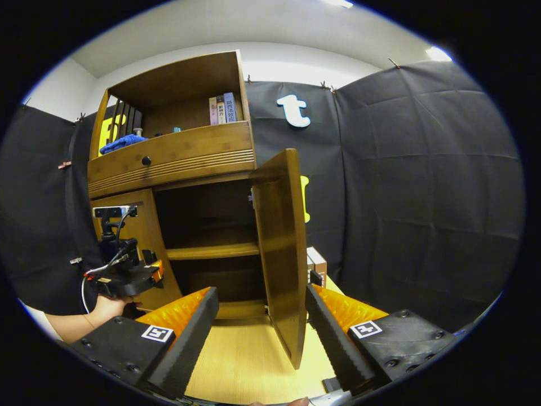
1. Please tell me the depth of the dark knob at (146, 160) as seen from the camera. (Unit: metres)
I'd estimate 0.379 m.
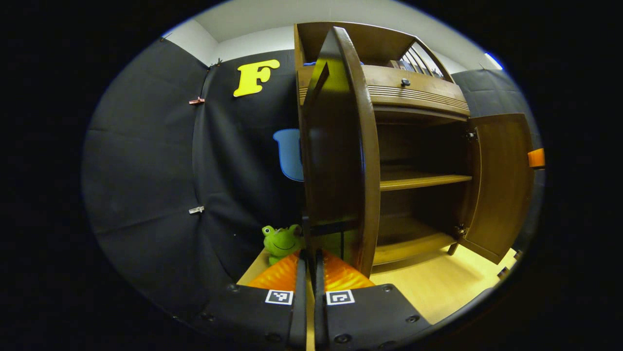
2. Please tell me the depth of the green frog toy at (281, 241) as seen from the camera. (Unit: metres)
I'd estimate 0.501 m.
